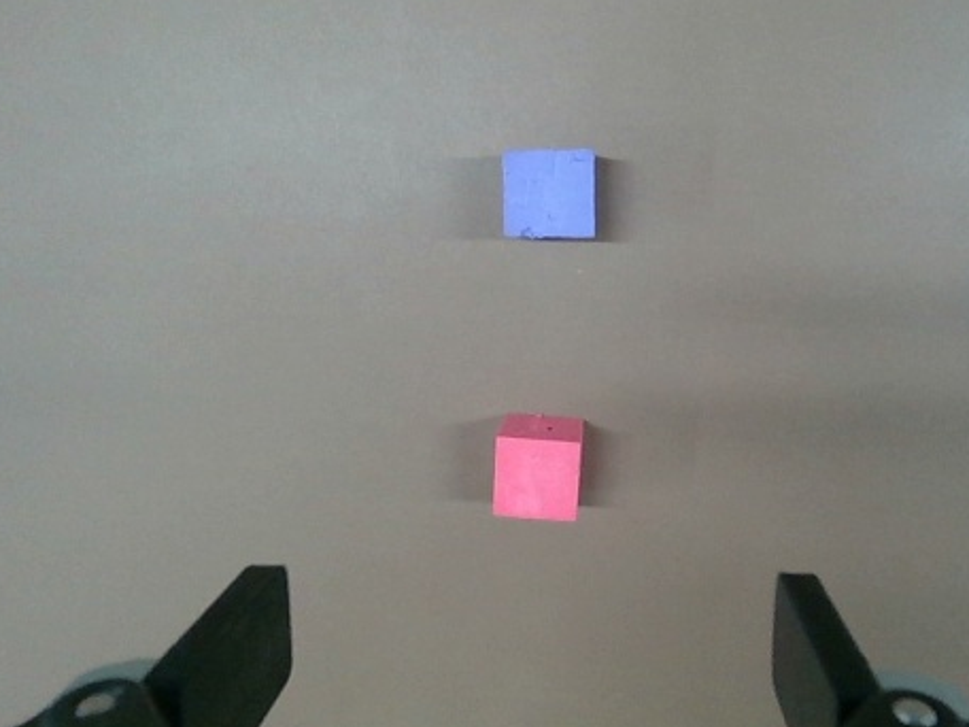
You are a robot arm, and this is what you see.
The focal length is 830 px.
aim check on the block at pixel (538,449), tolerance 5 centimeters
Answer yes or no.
no
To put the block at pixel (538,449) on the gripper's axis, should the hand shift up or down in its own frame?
down
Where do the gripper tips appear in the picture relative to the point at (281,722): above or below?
above
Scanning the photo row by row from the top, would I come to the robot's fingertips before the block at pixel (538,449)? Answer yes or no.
no
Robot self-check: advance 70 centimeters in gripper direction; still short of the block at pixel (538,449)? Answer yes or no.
no
